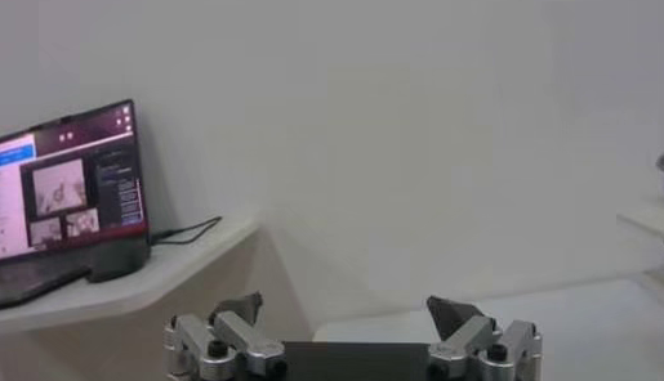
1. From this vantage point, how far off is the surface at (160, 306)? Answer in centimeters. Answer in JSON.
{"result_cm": 80.0}
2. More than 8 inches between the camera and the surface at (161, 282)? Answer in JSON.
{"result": true}
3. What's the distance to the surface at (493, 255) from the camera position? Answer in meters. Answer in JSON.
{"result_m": 0.675}
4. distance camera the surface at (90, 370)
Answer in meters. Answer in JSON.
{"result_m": 0.850}
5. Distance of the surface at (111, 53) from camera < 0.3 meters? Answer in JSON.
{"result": false}
